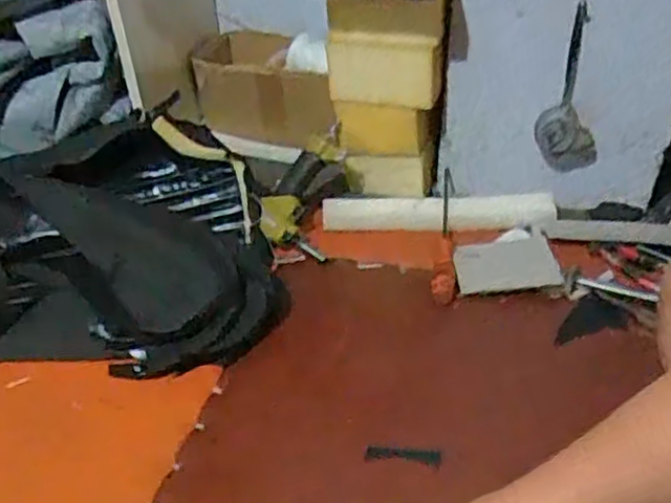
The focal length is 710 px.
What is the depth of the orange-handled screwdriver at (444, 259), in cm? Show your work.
Edge pixels: (444, 169), (444, 304)
True size across the view ≈ 19.4 cm
Size in the image = 304 − 169 = 135 px
Distance = focal length × true size / size in the image = 710 × 19.4 / 135 = 102.0 cm
